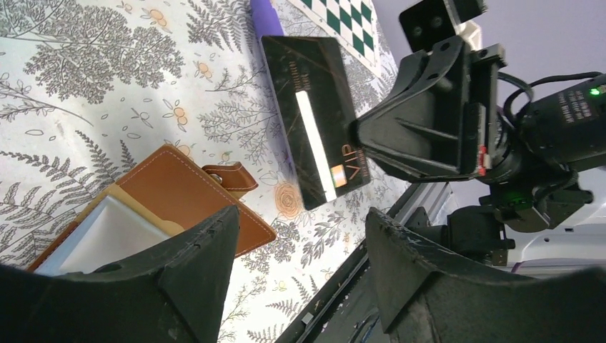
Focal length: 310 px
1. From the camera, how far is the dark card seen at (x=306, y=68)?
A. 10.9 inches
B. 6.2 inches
B
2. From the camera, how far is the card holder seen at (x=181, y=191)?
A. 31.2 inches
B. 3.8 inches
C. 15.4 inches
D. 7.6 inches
D
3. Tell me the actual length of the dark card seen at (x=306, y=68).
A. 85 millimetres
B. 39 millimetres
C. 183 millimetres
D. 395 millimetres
A
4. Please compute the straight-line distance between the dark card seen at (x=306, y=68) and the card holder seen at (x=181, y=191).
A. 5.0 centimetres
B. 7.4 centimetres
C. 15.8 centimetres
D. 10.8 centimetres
D
